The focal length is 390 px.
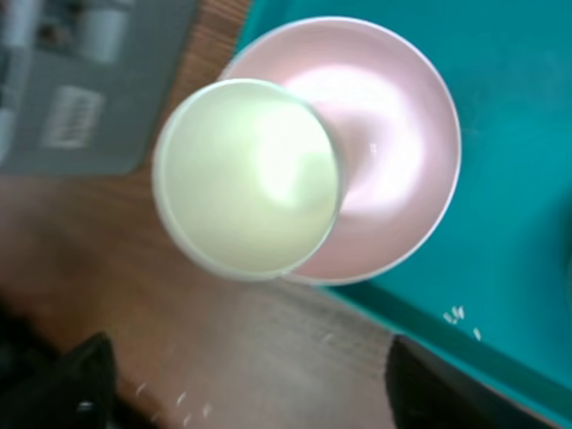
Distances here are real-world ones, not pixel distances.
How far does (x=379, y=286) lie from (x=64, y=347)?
0.894ft

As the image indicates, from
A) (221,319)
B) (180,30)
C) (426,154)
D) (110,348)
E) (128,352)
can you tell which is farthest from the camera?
(128,352)

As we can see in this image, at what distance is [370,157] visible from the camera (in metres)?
0.195

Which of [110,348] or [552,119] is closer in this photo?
[110,348]

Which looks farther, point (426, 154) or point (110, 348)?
point (426, 154)

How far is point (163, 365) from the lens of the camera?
0.288 m

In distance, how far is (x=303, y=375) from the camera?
9.99 inches

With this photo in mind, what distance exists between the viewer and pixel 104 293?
0.295 m

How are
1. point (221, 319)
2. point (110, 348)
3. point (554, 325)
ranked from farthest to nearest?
point (221, 319), point (554, 325), point (110, 348)

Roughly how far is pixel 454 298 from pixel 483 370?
3.7 centimetres

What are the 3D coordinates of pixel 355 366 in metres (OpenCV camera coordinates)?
(0.042, 0.093, 0.242)

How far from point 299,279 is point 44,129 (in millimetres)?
150

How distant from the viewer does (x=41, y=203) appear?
0.301 metres

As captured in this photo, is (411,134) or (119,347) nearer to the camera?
(411,134)

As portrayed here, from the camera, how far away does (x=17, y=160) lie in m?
0.180

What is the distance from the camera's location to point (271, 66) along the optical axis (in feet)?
0.625

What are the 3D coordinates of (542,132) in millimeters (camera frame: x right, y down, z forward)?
(122, -39, 195)

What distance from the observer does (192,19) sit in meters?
0.238

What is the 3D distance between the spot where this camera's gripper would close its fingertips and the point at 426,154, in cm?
12.5

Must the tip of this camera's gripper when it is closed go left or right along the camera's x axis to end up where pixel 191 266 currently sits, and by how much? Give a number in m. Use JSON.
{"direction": "left", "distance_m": 0.057}

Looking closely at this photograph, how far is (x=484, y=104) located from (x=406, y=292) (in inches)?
4.16

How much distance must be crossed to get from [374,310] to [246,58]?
0.483 ft

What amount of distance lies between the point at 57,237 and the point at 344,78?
25.8cm

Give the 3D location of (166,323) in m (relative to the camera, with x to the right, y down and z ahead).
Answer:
(-0.090, 0.081, 0.281)

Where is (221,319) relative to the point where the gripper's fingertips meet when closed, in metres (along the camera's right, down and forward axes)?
(-0.036, 0.039, 0.172)

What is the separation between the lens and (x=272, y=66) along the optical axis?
0.191m

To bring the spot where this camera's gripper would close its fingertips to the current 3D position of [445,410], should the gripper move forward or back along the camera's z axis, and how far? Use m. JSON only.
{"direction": "back", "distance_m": 0.024}
